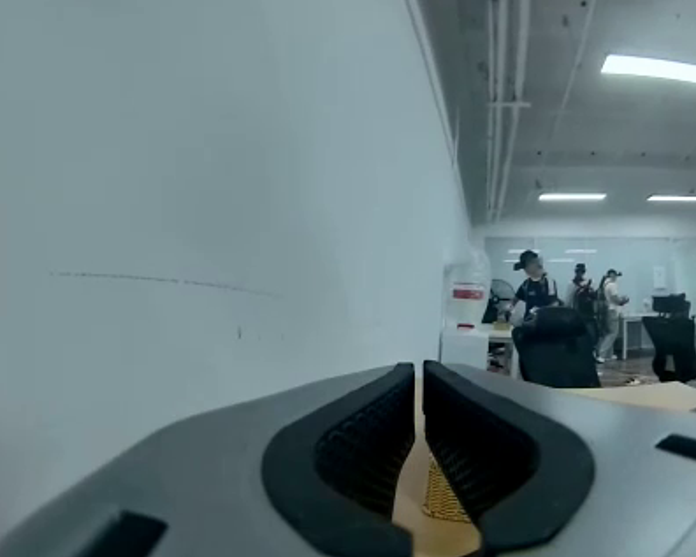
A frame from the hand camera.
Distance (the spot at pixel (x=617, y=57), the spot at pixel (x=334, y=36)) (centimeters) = 225
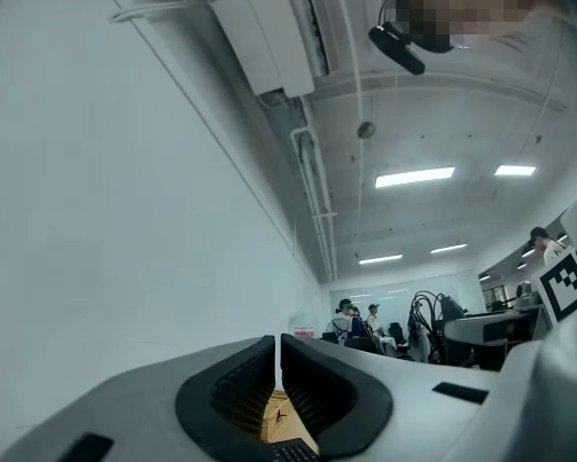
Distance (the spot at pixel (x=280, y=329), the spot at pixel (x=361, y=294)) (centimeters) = 447
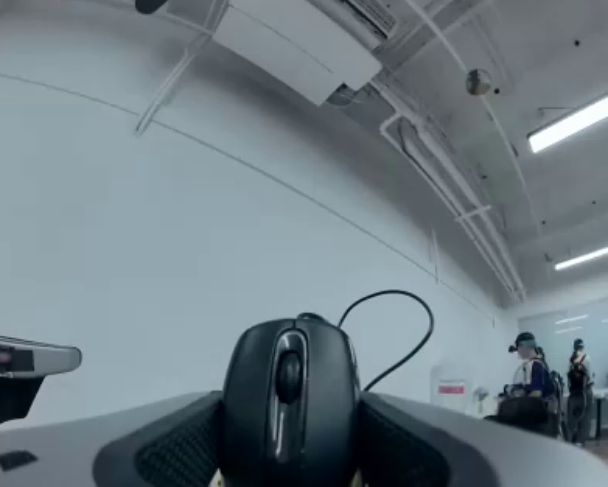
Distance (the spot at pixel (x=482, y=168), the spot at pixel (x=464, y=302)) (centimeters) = 182
